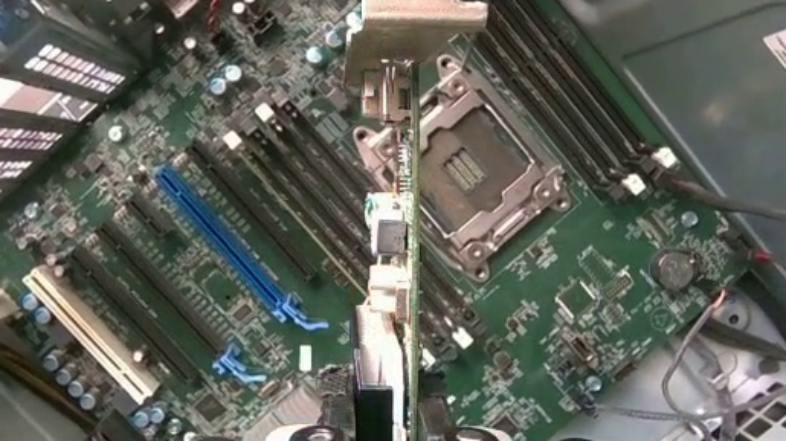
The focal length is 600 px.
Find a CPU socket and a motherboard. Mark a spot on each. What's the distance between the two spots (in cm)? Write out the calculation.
CPU socket: at (490, 176), depth ≈ 30.8 cm
Motherboard: at (185, 260), depth ≈ 30.9 cm
Difference across the image ≈ 16.2 cm
Depth difference = 30.9 - 30.8 = 0.1 cm
Straight-line distance = √(difference across the image² + depth difference²) = √(16.2² + 0.1²) = 16.2 cm
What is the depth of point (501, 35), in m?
0.302
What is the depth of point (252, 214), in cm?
29.8
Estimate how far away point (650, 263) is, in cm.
31.7
